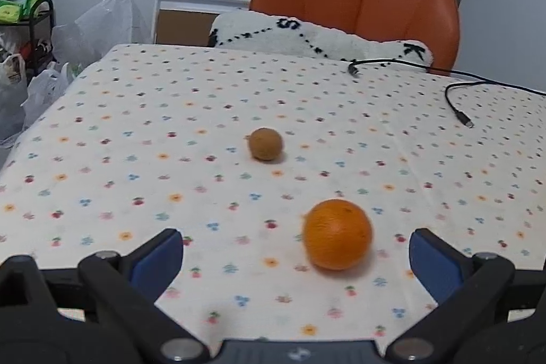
(1) What's the depth of the small round brown fruit at x=265, y=143 in this frame? Reply in plain English.
Solution: The camera sees the small round brown fruit at x=265, y=143 at a depth of 303 mm.
(2) To grasp the small round brown fruit at x=265, y=143, what opening width is needed? Reply in plain English.
Solution: The small round brown fruit at x=265, y=143 measures 27 mm across.
